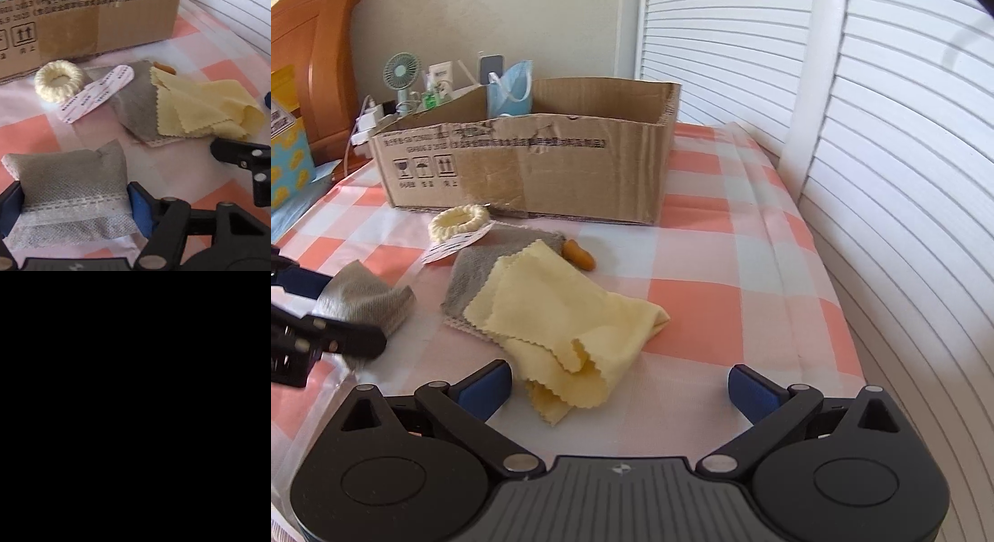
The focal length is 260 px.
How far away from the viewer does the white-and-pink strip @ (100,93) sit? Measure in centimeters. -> 19.5
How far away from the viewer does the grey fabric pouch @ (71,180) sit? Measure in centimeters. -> 13.7
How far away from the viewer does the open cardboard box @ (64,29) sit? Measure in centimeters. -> 19.9
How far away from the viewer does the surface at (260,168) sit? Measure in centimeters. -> 15.4
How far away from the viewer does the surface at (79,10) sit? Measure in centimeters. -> 19.2
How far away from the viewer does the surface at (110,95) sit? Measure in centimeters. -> 19.5
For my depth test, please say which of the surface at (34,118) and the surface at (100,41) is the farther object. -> surface at (100,41)
